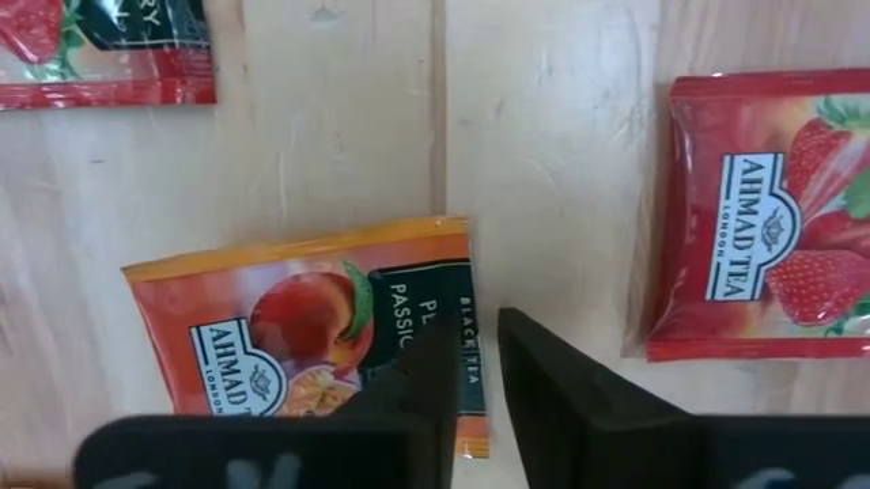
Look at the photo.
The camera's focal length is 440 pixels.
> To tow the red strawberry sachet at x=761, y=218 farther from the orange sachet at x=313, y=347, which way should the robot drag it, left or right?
Right.
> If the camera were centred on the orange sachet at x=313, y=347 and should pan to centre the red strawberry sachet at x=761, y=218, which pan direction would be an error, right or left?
Left.
